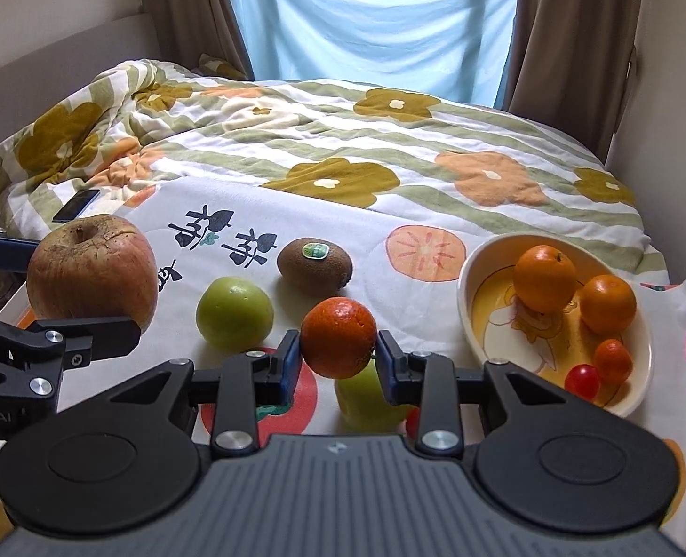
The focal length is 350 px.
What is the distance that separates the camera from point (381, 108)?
3.429ft

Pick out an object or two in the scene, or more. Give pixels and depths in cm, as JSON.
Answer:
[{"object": "red tomato", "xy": [581, 380], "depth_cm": 20.6}, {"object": "quilt", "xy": [331, 126], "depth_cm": 96.6}, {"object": "kiwi", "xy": [315, 267], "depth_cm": 27.2}, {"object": "small mandarin", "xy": [338, 338], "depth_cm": 13.1}, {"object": "bowl", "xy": [467, 314], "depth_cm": 25.7}, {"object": "cloth", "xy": [359, 239], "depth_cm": 34.5}]

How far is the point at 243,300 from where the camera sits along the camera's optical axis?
23.5 cm

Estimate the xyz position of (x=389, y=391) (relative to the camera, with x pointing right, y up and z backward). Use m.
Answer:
(0.014, -0.034, -0.102)

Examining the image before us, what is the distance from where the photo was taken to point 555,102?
1.09 meters

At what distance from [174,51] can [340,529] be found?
1.94 meters

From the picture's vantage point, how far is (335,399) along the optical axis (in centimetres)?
23.1

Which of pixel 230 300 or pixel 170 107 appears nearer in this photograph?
pixel 230 300

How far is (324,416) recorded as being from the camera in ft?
0.73

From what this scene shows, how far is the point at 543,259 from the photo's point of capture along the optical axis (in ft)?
0.84

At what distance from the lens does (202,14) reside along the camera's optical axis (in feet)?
3.98

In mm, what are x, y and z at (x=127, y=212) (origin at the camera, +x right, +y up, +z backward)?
(-260, 75, -360)

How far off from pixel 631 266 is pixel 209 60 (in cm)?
186.3

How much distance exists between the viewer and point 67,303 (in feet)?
0.36

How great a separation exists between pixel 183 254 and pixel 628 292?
41.9 centimetres

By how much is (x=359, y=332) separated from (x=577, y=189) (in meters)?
0.94

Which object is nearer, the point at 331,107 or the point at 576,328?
the point at 576,328

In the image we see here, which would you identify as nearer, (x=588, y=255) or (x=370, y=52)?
(x=588, y=255)
